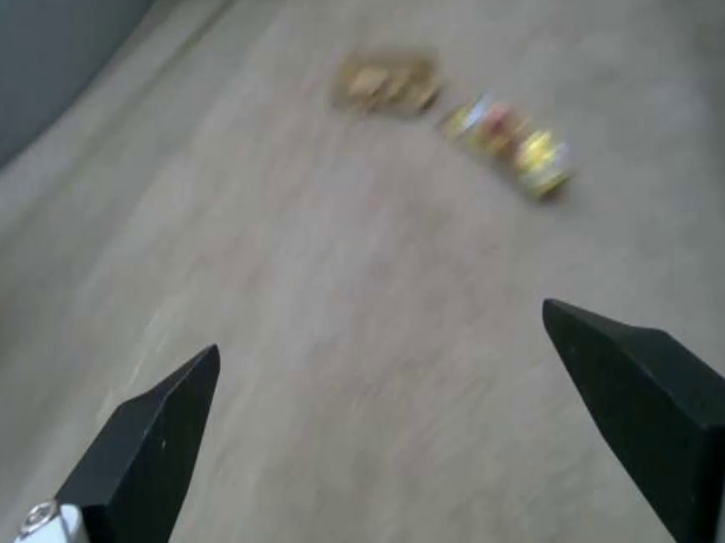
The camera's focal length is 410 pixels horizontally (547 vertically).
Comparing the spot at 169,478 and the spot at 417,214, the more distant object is the spot at 417,214.
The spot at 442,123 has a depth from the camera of 634 mm.
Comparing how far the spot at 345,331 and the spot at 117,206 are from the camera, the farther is the spot at 117,206.
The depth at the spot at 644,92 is 620 mm.
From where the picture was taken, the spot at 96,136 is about 731 mm away.
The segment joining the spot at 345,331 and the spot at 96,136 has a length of 597 mm.
